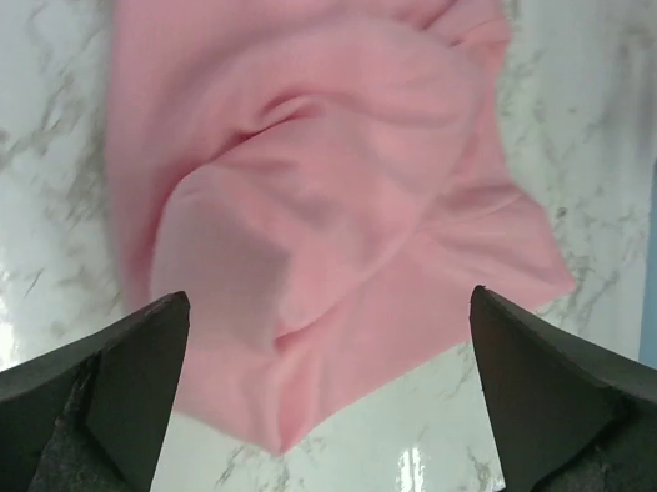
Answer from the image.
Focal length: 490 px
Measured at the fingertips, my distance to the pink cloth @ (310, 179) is 12.6 cm.
